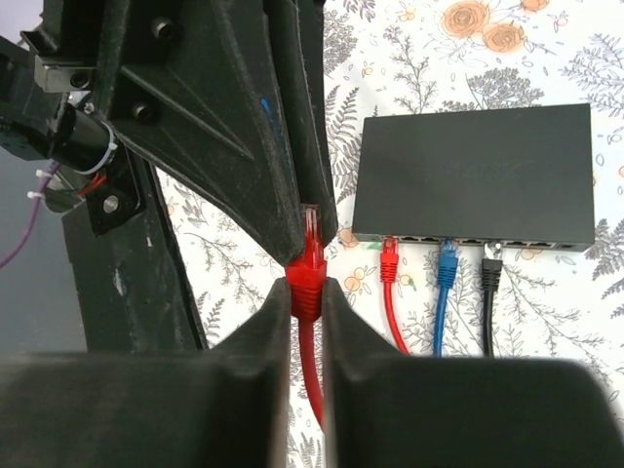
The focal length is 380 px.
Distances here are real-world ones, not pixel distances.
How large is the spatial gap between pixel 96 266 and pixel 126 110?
0.34m

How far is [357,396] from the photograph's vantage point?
4.6 cm

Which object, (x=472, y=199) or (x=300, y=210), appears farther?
(x=472, y=199)

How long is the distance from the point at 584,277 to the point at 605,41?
0.609 feet

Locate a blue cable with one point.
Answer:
(447,264)

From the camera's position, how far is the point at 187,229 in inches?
14.94

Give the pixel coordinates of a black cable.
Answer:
[492,269]

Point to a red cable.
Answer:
(387,264)

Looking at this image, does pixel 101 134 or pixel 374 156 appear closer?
pixel 374 156

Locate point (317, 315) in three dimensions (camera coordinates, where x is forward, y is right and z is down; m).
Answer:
(0.134, 0.002, 0.027)

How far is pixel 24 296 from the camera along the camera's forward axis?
1.434 feet

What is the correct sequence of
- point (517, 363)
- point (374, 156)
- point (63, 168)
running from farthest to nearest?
point (63, 168)
point (374, 156)
point (517, 363)

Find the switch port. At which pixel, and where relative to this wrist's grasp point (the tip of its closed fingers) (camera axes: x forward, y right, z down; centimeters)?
(541,245), offset (10.7, 15.6, -1.5)

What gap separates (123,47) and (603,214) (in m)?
0.30

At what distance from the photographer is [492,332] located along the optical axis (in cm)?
26.5

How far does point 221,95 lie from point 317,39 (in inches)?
1.47

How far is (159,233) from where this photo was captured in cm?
39.5

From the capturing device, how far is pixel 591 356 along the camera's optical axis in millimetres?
243

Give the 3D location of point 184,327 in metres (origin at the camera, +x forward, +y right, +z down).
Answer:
(0.353, -0.118, 0.082)

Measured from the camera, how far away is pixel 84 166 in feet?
1.37

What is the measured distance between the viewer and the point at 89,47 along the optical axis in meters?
0.12

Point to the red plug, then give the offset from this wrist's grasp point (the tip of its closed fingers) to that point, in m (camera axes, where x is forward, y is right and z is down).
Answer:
(309, 255), offset (-0.019, 0.000, -0.013)
